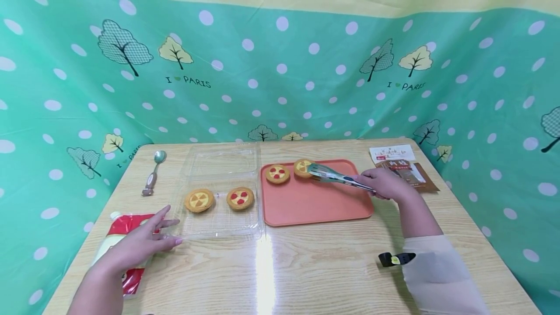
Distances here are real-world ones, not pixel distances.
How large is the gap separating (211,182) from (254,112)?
0.266 m

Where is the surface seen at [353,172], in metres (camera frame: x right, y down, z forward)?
(0.221, 0.051, 0.639)

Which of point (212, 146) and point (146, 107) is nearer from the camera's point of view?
point (146, 107)

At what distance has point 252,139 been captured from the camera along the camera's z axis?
28.78 inches

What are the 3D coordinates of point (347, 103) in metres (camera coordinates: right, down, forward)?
(0.201, -0.187, 0.639)

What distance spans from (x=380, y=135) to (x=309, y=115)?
0.318m

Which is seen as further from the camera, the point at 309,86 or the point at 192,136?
the point at 192,136

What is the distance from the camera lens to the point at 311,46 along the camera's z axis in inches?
18.92

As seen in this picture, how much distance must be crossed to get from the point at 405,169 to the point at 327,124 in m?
0.293

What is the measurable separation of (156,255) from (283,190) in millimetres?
350

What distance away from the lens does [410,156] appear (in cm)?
68.0

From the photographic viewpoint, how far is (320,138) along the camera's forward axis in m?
0.747

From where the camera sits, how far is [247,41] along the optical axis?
46.2 centimetres

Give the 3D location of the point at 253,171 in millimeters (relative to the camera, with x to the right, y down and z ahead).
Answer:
(-93, 49, 632)

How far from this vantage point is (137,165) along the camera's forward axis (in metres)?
0.659

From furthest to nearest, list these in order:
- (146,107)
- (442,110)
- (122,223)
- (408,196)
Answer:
(442,110)
(146,107)
(122,223)
(408,196)

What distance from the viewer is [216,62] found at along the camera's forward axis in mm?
486

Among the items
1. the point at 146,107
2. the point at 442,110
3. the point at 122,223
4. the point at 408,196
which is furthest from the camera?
the point at 442,110

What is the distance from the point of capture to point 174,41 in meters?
0.456

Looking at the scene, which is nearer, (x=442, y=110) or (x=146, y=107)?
(x=146, y=107)

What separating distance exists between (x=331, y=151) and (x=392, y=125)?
0.775ft

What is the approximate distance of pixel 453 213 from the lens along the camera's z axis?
0.560 metres

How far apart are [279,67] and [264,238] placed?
0.475 m
